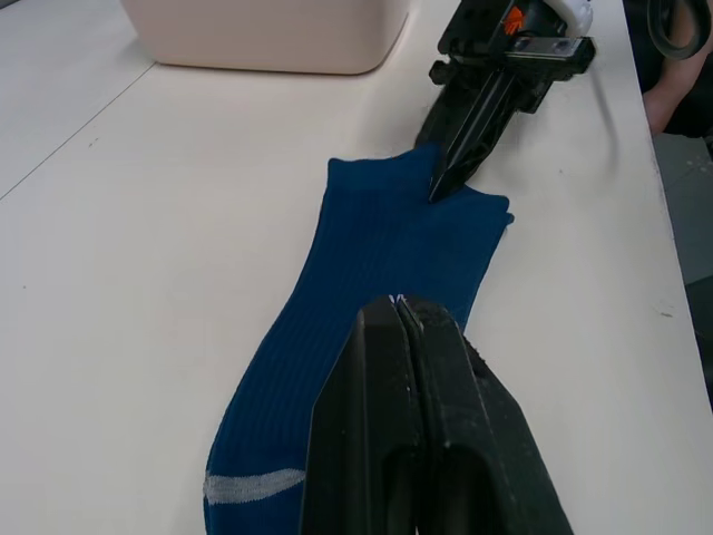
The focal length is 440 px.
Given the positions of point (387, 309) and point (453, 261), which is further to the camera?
point (453, 261)

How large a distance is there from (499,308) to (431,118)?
11.5cm

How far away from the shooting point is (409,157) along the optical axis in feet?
0.80

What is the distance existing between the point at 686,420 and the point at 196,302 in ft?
0.70

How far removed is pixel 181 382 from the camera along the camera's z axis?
0.19 meters

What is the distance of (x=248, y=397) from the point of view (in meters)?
0.17

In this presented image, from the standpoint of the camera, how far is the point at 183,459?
16.6 cm

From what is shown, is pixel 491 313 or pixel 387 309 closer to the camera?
pixel 387 309

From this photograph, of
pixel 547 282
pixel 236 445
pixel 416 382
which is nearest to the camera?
pixel 416 382

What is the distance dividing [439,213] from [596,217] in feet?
0.27

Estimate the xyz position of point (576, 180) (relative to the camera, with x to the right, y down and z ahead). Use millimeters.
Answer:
(125, -49, 245)

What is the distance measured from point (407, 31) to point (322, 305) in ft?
1.06

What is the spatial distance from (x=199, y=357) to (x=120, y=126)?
251 mm

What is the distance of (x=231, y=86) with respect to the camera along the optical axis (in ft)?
1.23

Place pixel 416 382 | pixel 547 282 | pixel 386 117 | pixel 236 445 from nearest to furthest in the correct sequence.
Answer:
1. pixel 416 382
2. pixel 236 445
3. pixel 547 282
4. pixel 386 117

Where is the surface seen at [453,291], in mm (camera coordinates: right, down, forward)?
(44, 11, 197)

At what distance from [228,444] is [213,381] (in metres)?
0.04

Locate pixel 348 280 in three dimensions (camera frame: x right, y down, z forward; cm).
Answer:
(-0.3, 0.6, 20.4)

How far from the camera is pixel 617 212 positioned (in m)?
0.23

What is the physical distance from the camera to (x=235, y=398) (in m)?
0.17

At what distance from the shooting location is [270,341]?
18.5cm

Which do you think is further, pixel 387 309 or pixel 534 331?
pixel 534 331

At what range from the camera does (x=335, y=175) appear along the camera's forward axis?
0.25 m
